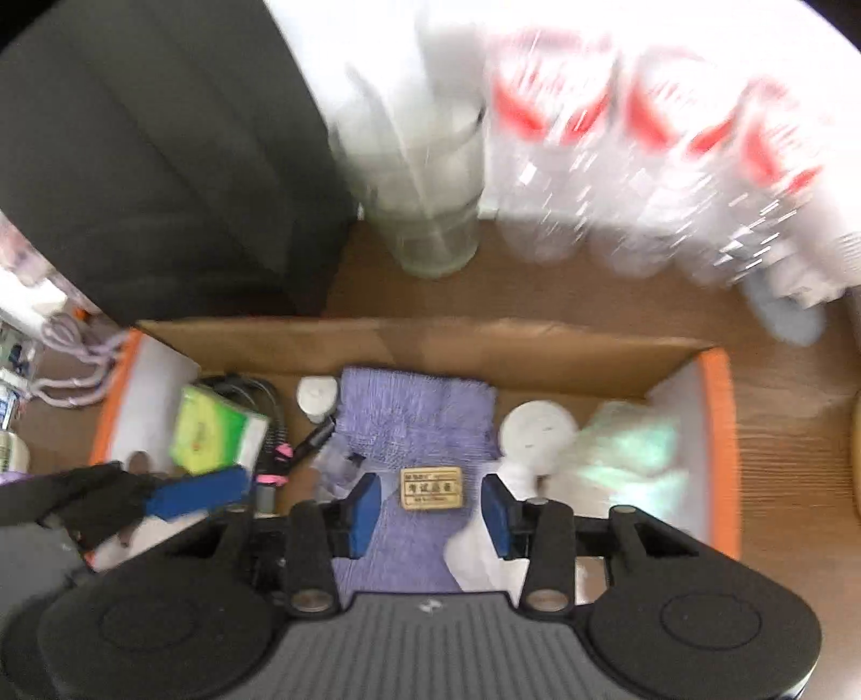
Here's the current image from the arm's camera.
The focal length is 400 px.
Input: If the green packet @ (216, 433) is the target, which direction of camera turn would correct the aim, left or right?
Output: left
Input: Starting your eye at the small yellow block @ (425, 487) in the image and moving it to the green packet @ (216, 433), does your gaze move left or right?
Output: left
